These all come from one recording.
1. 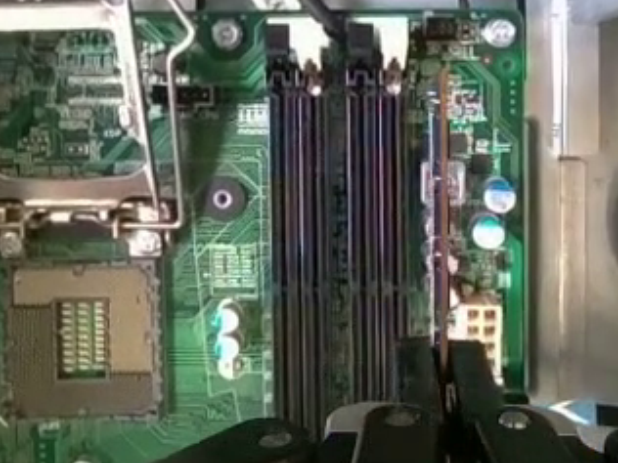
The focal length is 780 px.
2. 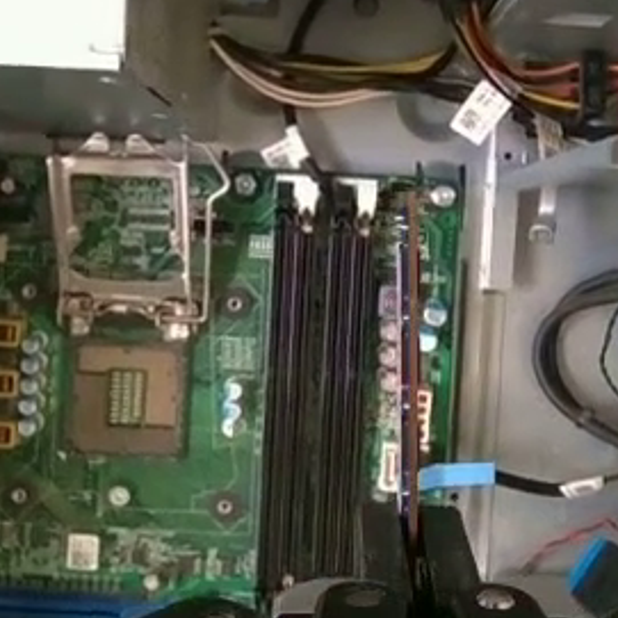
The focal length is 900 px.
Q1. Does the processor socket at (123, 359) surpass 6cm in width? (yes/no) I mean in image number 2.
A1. No

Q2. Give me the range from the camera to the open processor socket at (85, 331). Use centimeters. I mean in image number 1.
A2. Roughly 20.3cm

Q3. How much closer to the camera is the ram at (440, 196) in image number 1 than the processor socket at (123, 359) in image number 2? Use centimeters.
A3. 12.6cm

